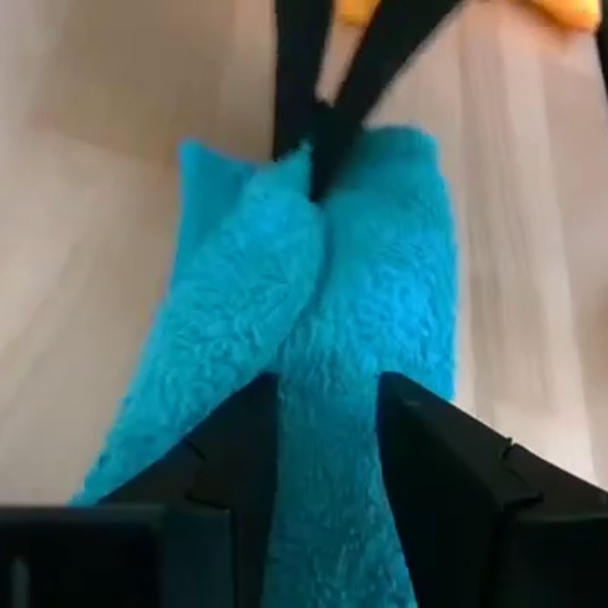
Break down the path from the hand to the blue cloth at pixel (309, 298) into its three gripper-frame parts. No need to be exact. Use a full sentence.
The fingertips will meet the blue cloth at pixel (309, 298) after a gripper-frame move of 0 cm to the left, 1 cm up and 3 cm forward.
